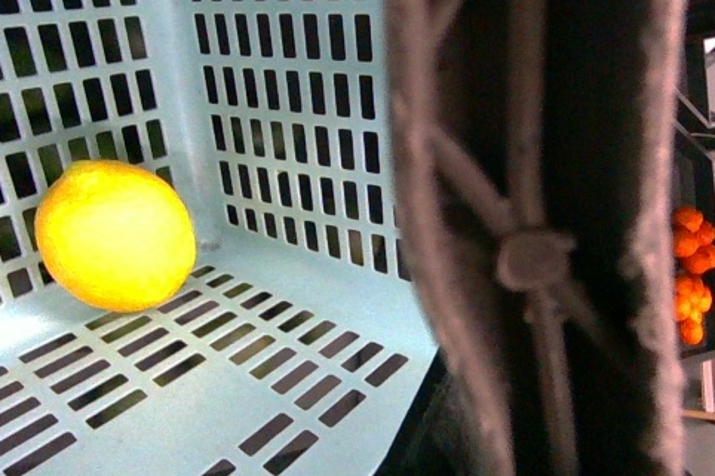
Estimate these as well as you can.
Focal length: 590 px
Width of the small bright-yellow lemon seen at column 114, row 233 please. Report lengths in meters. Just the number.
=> 0.072
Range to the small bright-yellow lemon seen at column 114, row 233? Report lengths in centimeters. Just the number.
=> 25.7
